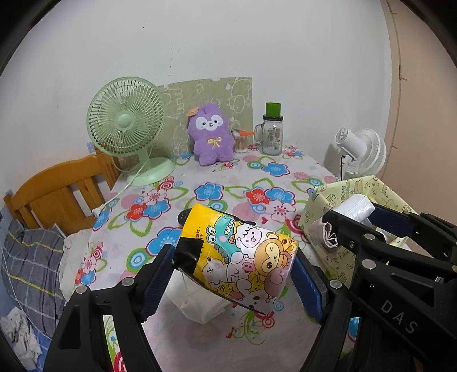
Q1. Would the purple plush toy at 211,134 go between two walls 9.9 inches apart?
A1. yes

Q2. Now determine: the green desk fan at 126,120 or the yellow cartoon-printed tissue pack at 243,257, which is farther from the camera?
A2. green desk fan

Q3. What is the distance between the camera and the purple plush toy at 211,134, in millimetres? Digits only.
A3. 530

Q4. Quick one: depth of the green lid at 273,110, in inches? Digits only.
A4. 20.4

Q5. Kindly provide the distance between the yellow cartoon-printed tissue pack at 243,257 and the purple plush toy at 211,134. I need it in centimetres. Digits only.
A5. 50.0

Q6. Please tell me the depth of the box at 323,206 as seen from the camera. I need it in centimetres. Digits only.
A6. 23.5

